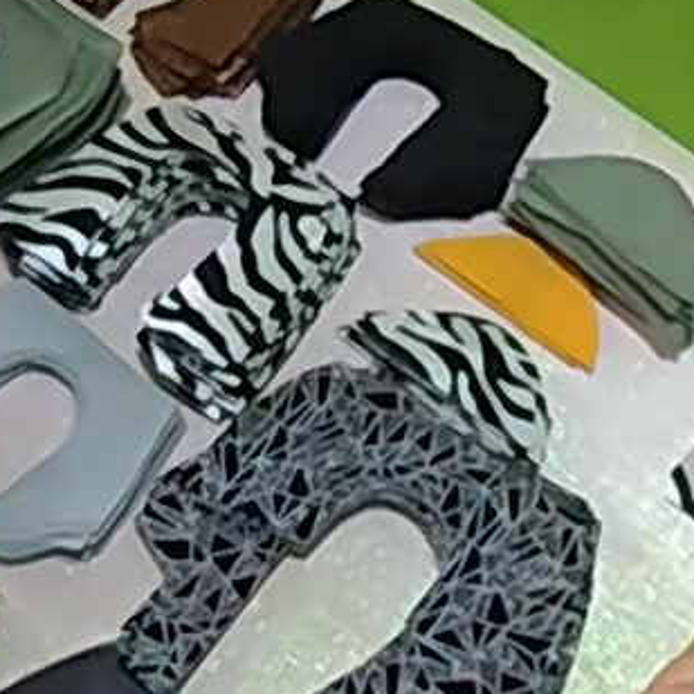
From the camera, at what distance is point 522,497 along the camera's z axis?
0.63m

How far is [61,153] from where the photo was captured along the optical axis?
732 millimetres

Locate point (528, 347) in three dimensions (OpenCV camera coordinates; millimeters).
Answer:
(93, 0, 697)

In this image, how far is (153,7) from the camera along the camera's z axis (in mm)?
818

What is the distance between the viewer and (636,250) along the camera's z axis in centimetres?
69.2

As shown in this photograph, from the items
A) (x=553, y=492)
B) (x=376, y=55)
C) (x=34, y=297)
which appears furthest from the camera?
(x=376, y=55)

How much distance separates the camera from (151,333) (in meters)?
0.68

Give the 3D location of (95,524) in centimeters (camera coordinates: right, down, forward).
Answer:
(-11.9, 8.4, 64.0)

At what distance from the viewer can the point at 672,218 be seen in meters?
0.69

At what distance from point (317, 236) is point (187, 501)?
0.15m

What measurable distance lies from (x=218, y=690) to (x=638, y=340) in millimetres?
278

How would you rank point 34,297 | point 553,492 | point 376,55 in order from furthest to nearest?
point 376,55
point 34,297
point 553,492

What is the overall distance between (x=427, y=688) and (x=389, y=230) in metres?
0.26

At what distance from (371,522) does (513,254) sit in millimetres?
174

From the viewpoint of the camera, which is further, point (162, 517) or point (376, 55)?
point (376, 55)

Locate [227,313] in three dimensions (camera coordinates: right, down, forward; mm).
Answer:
(-58, -16, 662)

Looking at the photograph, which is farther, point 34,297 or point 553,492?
point 34,297

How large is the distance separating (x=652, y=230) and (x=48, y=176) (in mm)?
312

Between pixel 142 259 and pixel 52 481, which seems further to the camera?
pixel 142 259

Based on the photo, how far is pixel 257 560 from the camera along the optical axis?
0.63m

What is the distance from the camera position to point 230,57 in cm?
79.2

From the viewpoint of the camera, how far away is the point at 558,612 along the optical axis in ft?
1.97

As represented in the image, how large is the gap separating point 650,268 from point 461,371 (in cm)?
10.9
